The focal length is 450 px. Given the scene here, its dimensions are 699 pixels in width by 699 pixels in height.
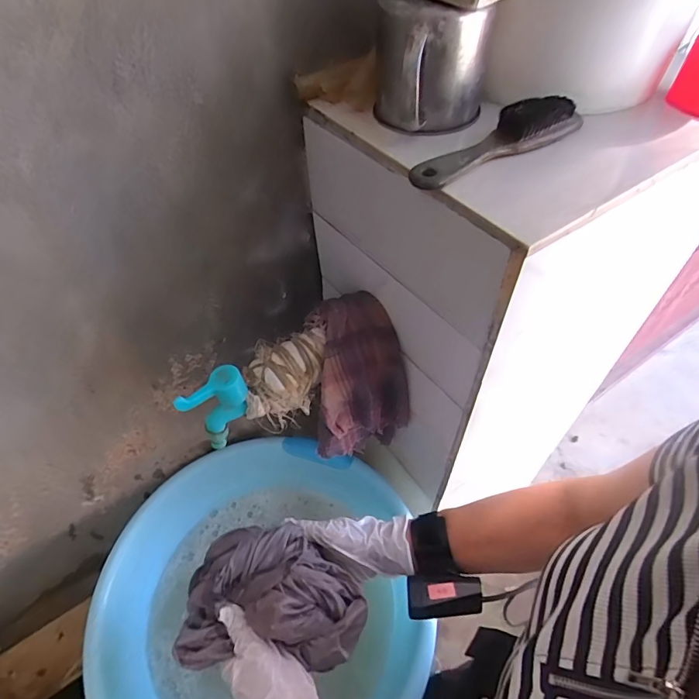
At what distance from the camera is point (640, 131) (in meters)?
0.377

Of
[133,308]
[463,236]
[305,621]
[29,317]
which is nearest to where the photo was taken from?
[463,236]

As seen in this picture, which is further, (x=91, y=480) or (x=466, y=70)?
(x=91, y=480)

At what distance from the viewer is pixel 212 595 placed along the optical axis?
37.9cm

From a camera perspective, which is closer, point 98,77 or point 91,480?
point 98,77

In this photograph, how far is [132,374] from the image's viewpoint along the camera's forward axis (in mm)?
530

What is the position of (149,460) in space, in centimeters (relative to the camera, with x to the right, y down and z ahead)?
(-29.2, 16.2, 65.2)

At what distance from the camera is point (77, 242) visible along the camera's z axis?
0.404m

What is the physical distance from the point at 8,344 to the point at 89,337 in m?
0.069

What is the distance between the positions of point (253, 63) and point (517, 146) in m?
0.233

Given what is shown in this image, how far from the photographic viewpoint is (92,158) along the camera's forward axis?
36.7cm

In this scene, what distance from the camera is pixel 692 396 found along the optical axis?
57.99 inches

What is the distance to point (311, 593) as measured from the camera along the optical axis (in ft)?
1.258

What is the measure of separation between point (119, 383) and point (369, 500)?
41.3cm

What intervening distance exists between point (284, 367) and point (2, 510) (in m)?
0.421

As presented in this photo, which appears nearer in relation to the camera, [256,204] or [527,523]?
[527,523]

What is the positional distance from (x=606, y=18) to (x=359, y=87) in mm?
192

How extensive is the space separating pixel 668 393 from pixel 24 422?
1.715 metres

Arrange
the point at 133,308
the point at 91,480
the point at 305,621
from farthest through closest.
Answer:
the point at 91,480 > the point at 133,308 > the point at 305,621

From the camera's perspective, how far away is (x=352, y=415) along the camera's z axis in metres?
0.538

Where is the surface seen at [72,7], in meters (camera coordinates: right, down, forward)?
(-0.187, -0.231, 0.302)

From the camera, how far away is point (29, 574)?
2.196ft

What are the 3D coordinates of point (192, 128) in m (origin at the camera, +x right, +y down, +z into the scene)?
(-0.138, -0.195, 0.393)
